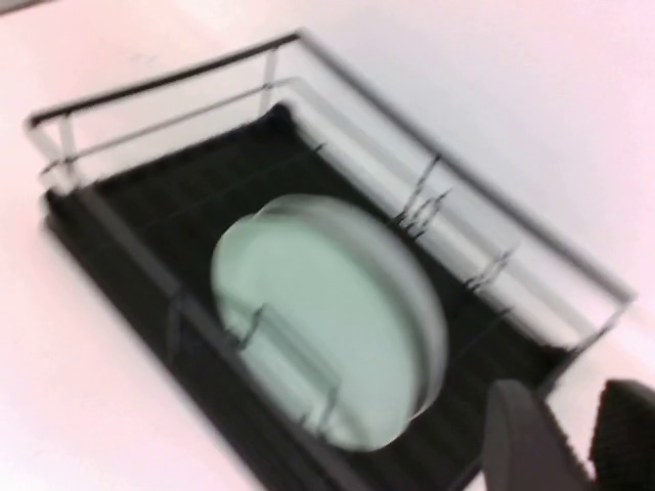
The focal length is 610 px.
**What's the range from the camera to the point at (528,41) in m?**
0.485 metres

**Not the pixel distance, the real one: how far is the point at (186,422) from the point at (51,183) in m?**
0.238 metres

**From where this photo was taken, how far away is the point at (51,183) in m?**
0.533 metres

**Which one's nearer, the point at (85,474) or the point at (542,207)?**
the point at (85,474)

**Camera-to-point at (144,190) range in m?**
0.527 metres

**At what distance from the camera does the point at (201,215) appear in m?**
0.529 metres

